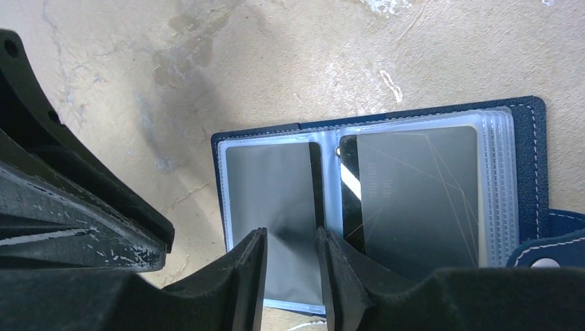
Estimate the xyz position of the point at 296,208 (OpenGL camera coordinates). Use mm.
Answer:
(-1, -20, -158)

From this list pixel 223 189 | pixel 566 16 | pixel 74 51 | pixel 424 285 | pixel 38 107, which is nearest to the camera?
pixel 424 285

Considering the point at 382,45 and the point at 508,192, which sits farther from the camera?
the point at 382,45

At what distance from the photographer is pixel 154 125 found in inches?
8.54

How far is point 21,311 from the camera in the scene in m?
0.032

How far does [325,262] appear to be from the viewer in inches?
5.00

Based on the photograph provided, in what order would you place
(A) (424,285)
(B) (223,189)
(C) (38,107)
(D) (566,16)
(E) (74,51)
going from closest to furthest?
(A) (424,285) < (D) (566,16) < (C) (38,107) < (B) (223,189) < (E) (74,51)

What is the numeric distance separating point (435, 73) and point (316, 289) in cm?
11.9

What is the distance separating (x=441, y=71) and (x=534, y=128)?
4.1 centimetres

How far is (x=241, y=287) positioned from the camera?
0.083 metres

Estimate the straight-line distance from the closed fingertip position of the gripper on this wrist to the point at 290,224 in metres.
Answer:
0.012

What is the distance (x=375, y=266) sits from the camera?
9.1cm

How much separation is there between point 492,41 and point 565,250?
0.262ft

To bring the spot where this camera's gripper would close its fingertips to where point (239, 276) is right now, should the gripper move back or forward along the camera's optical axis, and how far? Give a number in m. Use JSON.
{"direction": "back", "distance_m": 0.065}

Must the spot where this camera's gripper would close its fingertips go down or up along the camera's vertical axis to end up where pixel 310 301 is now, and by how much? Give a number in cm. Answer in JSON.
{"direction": "down", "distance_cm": 4.5}

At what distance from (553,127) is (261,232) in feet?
0.402

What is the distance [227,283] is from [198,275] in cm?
1.4

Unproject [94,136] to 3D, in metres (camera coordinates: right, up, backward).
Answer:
(-0.175, 0.029, -0.255)

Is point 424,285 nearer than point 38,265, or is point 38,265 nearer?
point 424,285

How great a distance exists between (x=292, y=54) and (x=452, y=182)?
0.102 metres

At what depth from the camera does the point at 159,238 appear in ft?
0.463

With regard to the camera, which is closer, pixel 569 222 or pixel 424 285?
pixel 424 285

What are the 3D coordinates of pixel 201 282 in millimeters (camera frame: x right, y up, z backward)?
(-25, -29, -77)

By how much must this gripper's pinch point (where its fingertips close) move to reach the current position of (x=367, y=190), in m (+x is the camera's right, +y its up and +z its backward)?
(0.033, 0.017, 0.014)

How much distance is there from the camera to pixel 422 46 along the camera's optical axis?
5.07 inches

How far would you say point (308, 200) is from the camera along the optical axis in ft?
0.505

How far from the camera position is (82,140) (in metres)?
0.265
